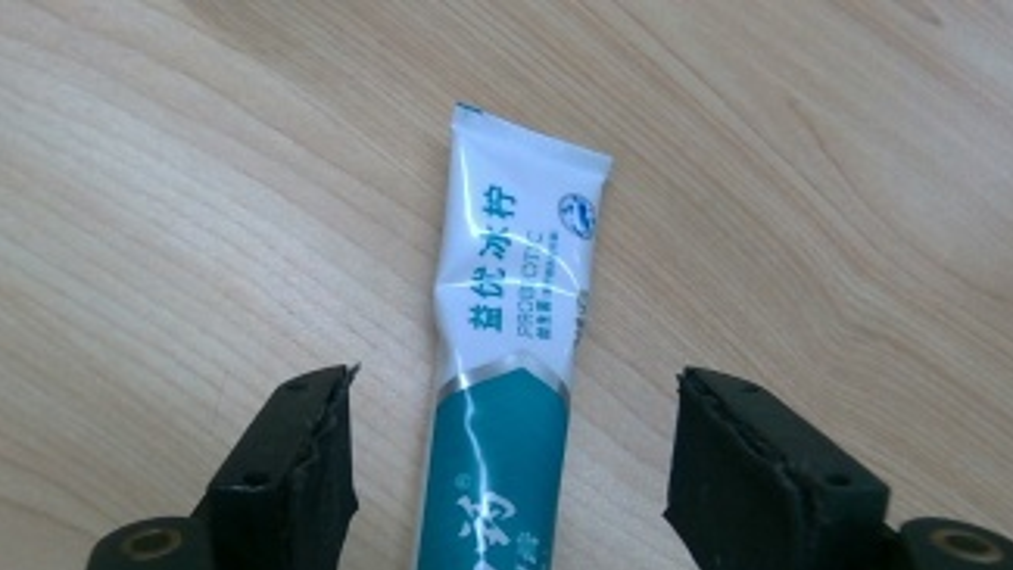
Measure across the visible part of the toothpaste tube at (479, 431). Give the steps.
Actual span: about 3.2 cm
Opposite edges: (431, 426), (564, 441)
Apparent span = sqrt((564 - 431)^2 + (441 - 426)^2) = 134 px
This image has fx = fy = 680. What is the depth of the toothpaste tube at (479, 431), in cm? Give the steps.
Depth = focal length * actual span / apparent span = 680 * 3.2 / 134 = 16.2 cm
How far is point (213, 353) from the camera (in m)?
0.172
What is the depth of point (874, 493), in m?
0.068
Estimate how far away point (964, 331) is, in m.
0.200
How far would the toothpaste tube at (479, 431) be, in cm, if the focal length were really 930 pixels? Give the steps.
Depth = focal length * actual span / apparent span = 930 * 3.2 / 134 = 22.2 cm
